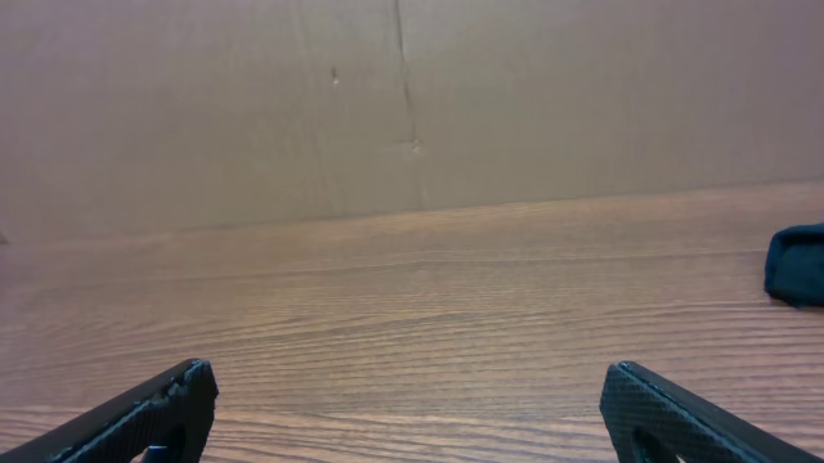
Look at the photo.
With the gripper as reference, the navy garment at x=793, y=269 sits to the right.
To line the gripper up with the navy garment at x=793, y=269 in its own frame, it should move 0.318 m to the right and 0.101 m down.
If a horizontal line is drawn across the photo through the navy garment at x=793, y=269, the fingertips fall below it.
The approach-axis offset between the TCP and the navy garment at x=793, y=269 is 0.229 m.
